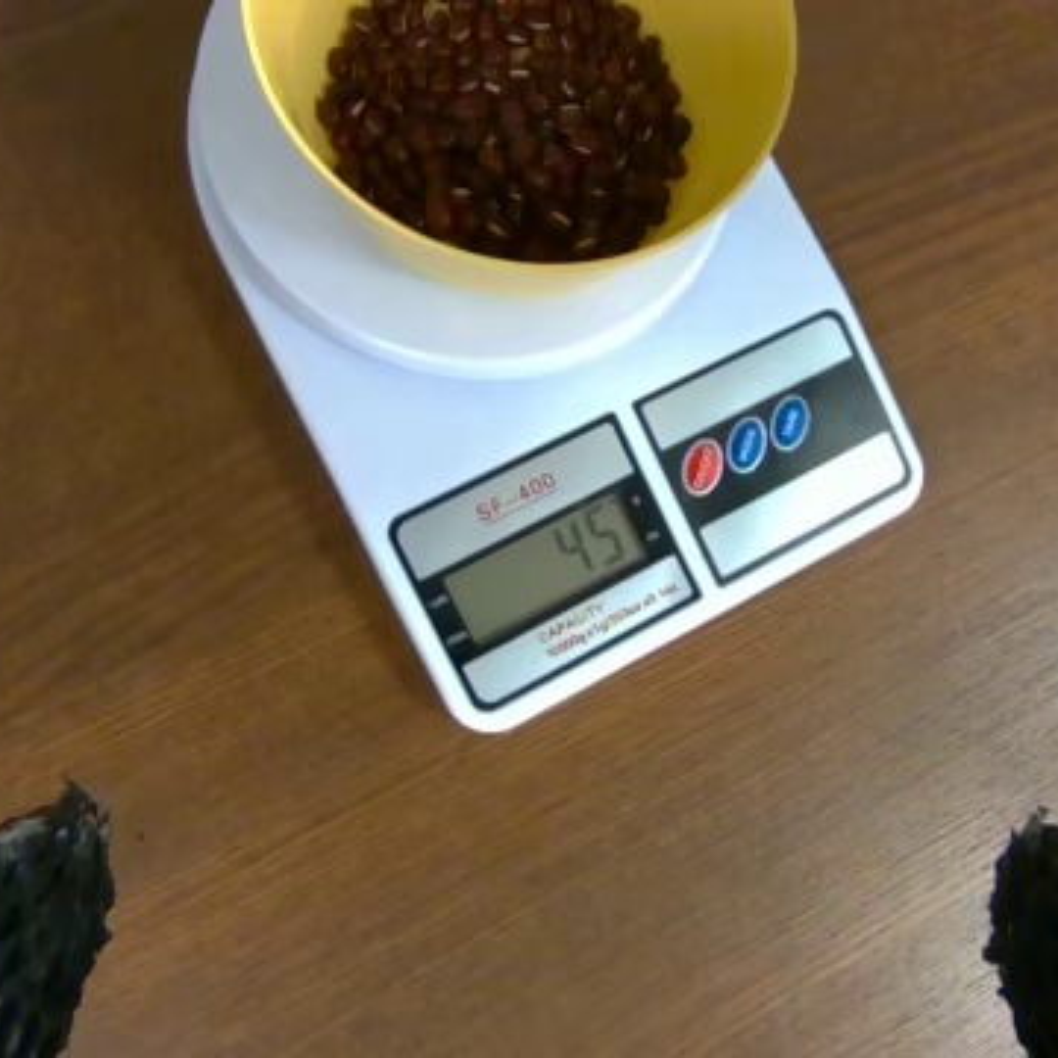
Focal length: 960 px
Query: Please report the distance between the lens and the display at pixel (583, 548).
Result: Roughly 25.5 cm
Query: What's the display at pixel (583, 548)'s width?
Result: Roughly 1.9 cm
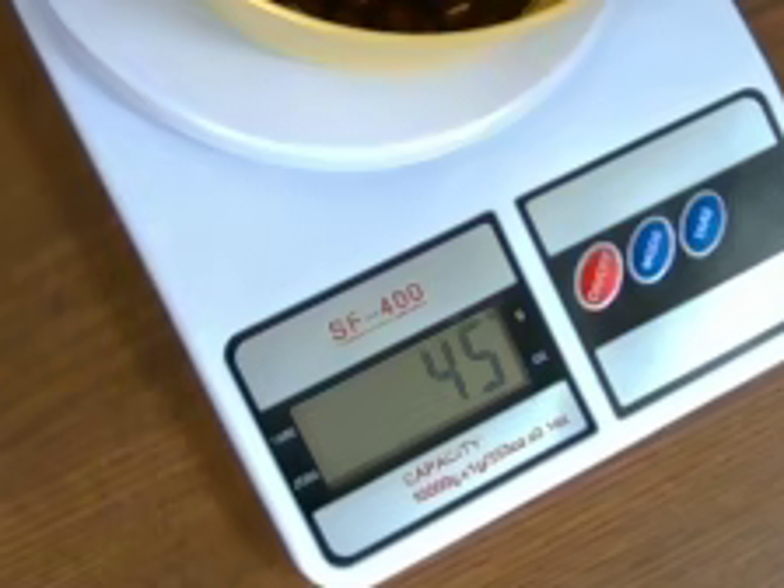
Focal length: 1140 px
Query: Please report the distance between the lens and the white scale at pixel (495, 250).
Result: Roughly 25.7 cm
